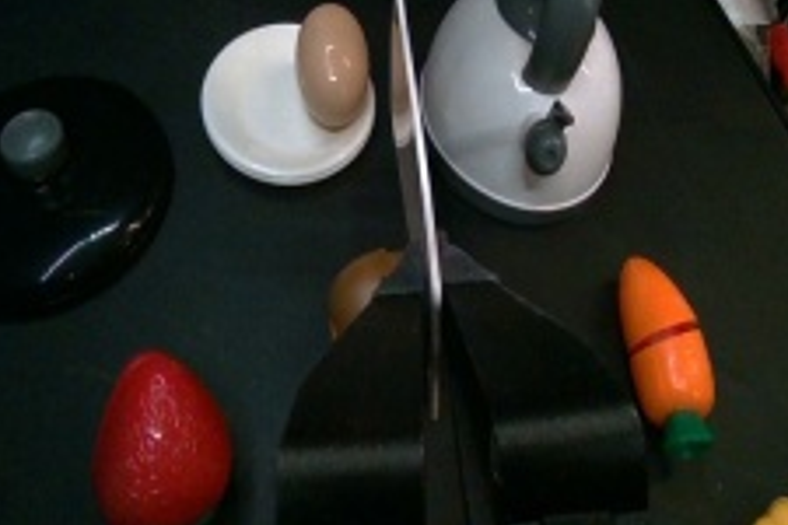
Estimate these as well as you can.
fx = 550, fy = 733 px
Planning a pinch grasp: is the brown egg narrower than the 2.7 cm finger gap?
A) No B) Yes
A
How far off is the white kettle from whoever took this picture?
A) 9.2 cm B) 5.1 cm C) 16.7 cm D) 30.4 cm
D
Between the small white plate and the round black lid, which is further from where the shot was taken?
A) the round black lid B) the small white plate
B
Who is nearer to the camera, the red strawberry or the brown egg?
A) the brown egg B) the red strawberry
B
